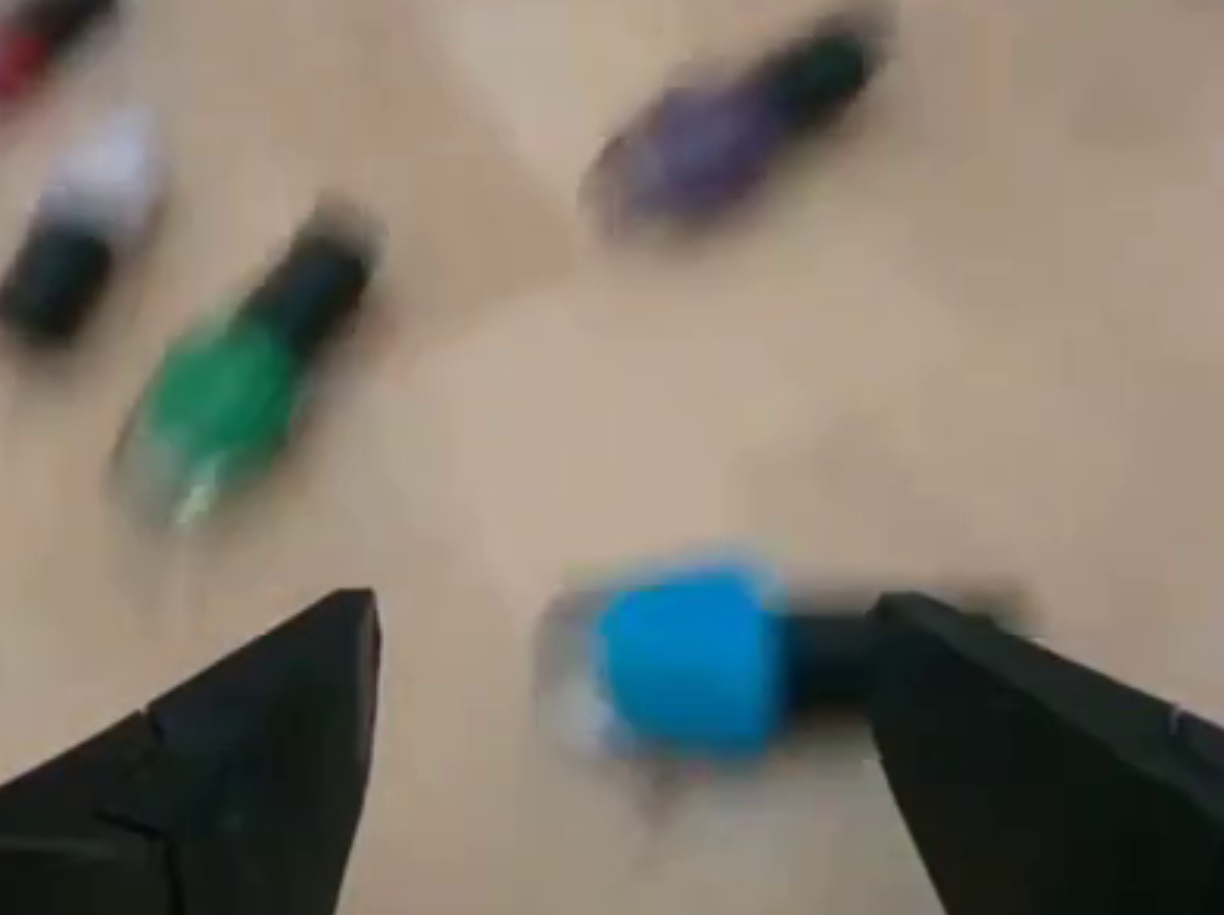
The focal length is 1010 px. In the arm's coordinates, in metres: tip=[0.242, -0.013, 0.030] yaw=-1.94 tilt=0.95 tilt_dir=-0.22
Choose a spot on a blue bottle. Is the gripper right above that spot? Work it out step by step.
Blue bottle: at (692, 655)
Where the gripper would land: (643, 708)
Offset right in the picture ≈ 0.007 m
Offset up in the picture ≈ 0.006 m
Picture right, in the arm's axes = (cos(yaw), sin(yaw)) = (cos(-1.94), sin(-1.94)) = (-0.361, -0.933)
Picture up, in the arm's axes = (-sin(yaw), cos(yaw)) = (0.933, -0.361)
Move = offset right · picture right + offset up · picture up = 0.007 · (-0.361, -0.933) + 0.006 · (0.933, -0.361) = (0.003, -0.009) m
Target = tip + move = (0.242, -0.013) + (0.003, -0.009) = (0.245, -0.022) m
Distance to move = √(0.003² + (-0.009)²) = 0.009 m
Lined up (within 0.02 m)? 0.009 < 0.02, so yes
